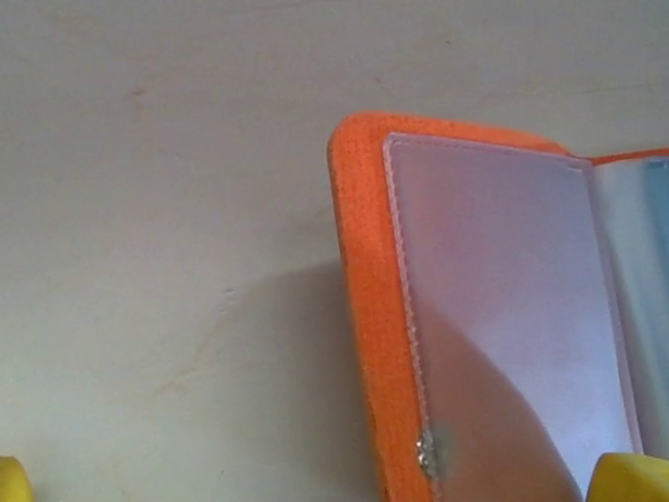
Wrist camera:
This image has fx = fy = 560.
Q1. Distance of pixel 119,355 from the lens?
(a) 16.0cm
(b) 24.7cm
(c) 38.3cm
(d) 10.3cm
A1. (d) 10.3cm

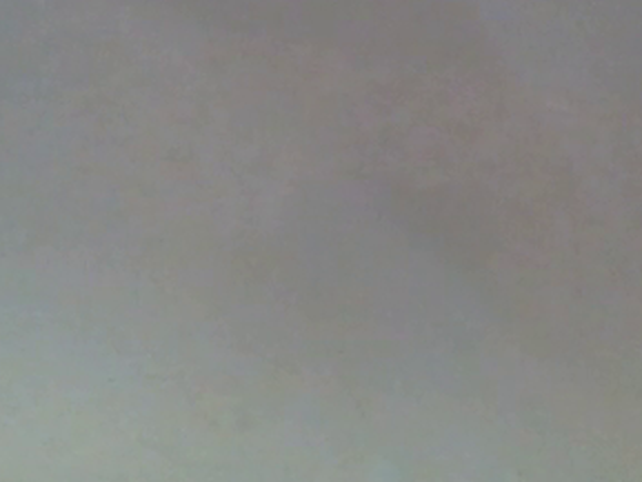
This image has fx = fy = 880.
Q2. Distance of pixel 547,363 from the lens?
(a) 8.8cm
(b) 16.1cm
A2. (a) 8.8cm

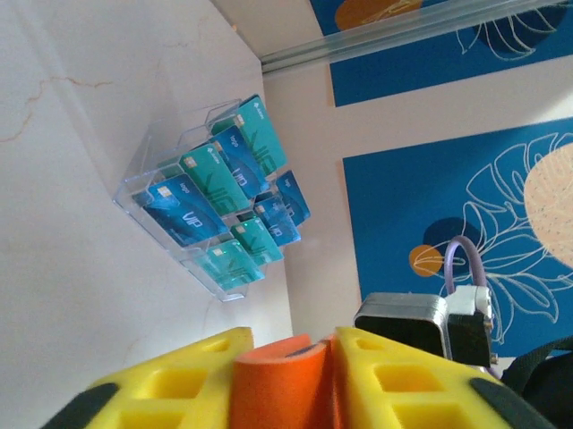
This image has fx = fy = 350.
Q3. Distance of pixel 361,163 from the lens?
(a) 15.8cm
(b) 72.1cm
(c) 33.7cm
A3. (b) 72.1cm

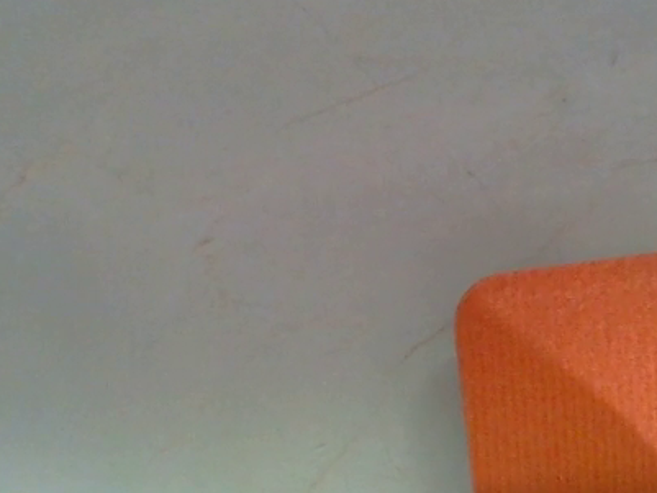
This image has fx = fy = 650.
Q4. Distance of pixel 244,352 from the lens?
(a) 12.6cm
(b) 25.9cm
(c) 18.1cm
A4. (a) 12.6cm

